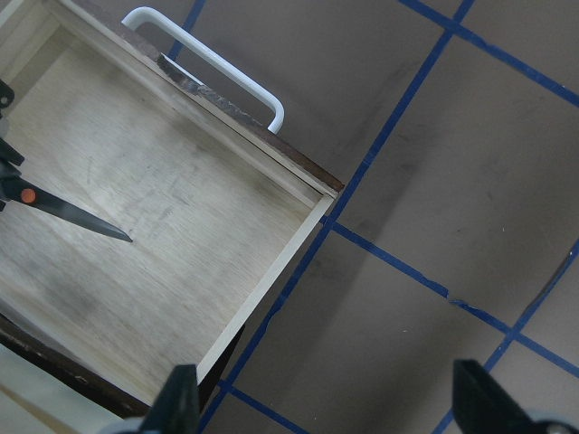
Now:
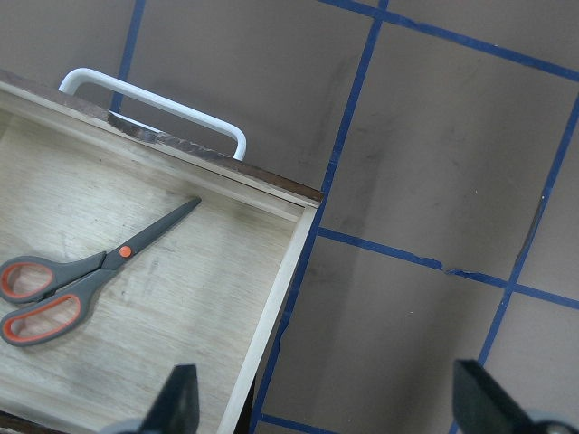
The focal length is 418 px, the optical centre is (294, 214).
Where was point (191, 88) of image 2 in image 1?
[248, 54]
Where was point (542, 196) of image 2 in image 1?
[570, 252]
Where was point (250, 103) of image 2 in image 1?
[300, 83]
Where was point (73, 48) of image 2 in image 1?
out of view
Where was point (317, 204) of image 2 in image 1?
[334, 194]
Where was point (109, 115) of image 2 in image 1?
[159, 56]
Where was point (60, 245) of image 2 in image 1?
[85, 170]
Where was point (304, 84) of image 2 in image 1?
[358, 78]
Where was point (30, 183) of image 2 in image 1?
[73, 105]
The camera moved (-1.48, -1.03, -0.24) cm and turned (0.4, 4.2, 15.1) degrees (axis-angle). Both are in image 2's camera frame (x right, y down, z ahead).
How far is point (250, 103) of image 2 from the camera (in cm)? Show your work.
In image 1: (300, 83)
Lens distortion: small
Corrected for the turn = (300, 83) rotated by (-0.4, -4.2, -15.1) degrees = (236, 93)
Disparity in x = 236 - 250 = -14 px
Pixels from centre = 236 - 294 = -58 px
Depth = (focal length * move right - pixels from centre * move ahead) / disparity = (418 * (-1.48) - (-58) * (-0.24)) / (-14) = (-618.64 - 13.92) / (-14) = -632.56 / (-14) = 45.2 cm
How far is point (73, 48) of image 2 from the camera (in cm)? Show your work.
In image 1: out of view, so can't triangulate
Estimated depth: about 44.3 cm
